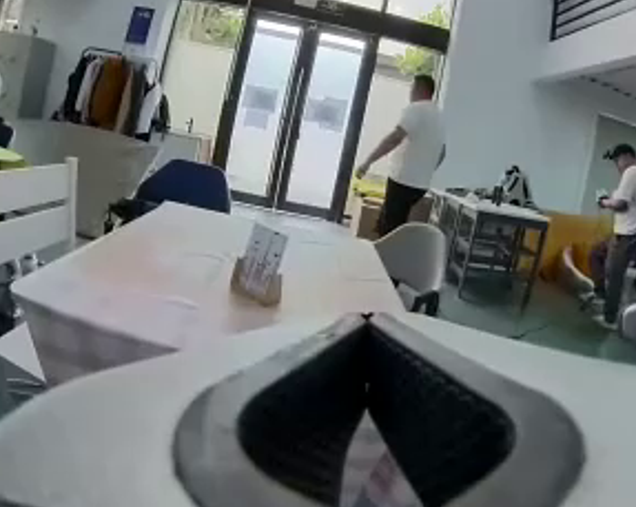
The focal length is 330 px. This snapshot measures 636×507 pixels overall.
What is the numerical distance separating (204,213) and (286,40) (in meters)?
3.509

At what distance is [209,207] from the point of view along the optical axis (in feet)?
4.910

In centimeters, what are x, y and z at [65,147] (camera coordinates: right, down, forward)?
(-239.4, -83.1, 271.3)

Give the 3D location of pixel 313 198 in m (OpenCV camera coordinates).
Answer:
(-0.065, -0.698, 4.262)

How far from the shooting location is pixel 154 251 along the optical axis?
76.3cm

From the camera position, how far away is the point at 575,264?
384.9 centimetres

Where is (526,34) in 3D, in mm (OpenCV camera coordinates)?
(2680, -2708, 3129)

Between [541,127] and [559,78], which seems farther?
[541,127]

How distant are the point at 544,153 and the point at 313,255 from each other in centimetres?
423.7

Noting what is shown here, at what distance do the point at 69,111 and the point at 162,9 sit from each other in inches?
62.98

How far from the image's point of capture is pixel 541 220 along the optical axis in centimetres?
245.5

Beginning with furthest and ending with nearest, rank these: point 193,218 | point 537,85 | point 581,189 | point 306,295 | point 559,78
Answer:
point 581,189, point 537,85, point 559,78, point 193,218, point 306,295

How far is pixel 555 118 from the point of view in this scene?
350.6 centimetres

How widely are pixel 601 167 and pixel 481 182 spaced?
203.4 cm

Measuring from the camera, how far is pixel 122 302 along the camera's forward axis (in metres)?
0.555

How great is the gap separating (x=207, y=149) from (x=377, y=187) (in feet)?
7.057

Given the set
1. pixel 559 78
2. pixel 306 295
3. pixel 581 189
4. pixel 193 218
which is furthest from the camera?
pixel 581 189

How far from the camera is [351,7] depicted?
331.9cm

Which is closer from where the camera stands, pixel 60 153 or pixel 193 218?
pixel 193 218

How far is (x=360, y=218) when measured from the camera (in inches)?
129.31

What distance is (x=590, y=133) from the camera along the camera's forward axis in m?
3.547

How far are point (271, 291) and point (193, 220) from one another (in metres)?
0.477
